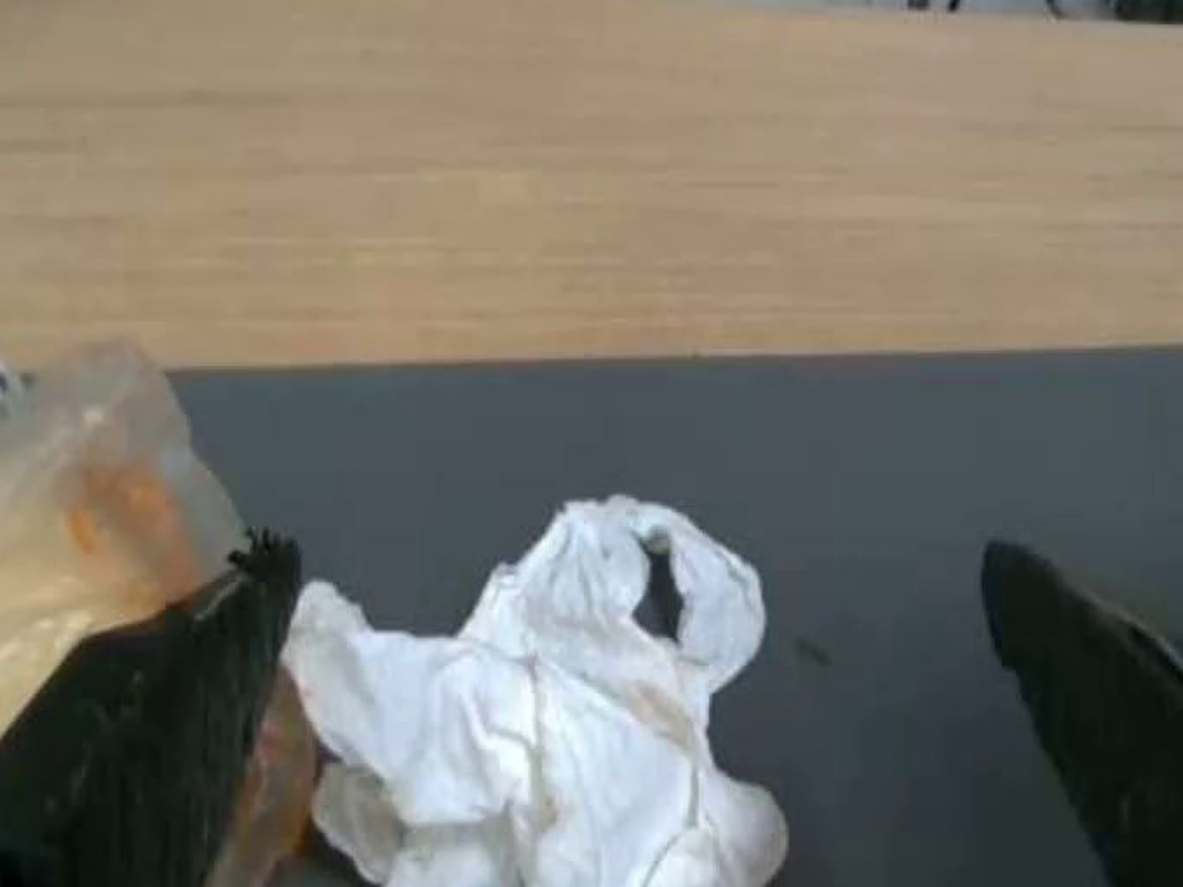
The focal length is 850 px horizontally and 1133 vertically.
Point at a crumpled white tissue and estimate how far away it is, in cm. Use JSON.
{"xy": [542, 814], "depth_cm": 13.4}
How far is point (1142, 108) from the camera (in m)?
0.424
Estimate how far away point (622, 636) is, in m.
0.165
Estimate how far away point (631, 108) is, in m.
0.349
